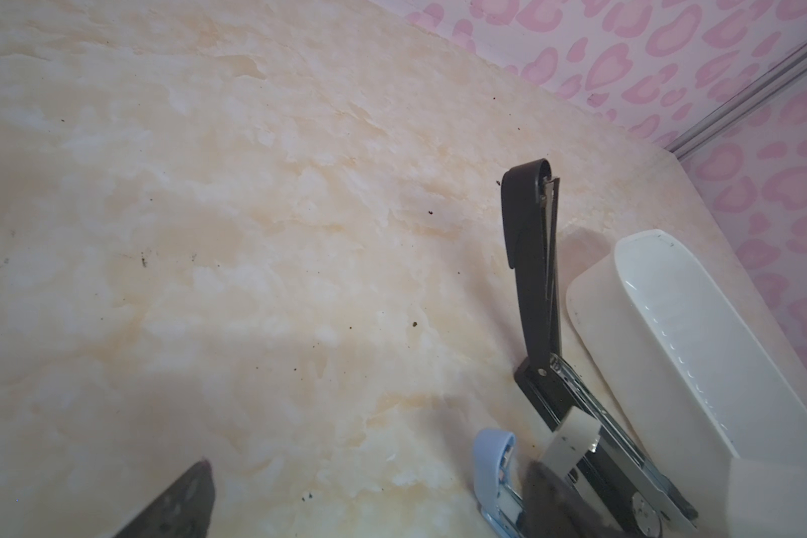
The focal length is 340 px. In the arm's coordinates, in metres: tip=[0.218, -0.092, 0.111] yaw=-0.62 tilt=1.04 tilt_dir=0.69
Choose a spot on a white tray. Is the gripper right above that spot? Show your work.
White tray: pixel (634, 334)
Where the gripper would land: (282, 490)
Gap right in the image ≈ 0.261 m
Gap up in the image ≈ 0.102 m
Image right, in the arm's axes = (cos(yaw), sin(yaw)) = (cos(-0.62), sin(-0.62)) = (0.814, -0.581)
Image up, in the arm's axes = (-sin(yaw), cos(yaw)) = (0.581, 0.814)
Move = gap right · image right + gap up · image up = 0.261 · (0.814, -0.581) + 0.102 · (0.581, 0.814) = (0.272, -0.069) m
New position = tip + move = (0.218, -0.092) + (0.272, -0.069) = (0.490, -0.161) m
Distance to move = √(0.272² + (-0.069)²) = 0.281 m
Lined up (within 0.02 m)? 0.281 ≥ 0.02, so no
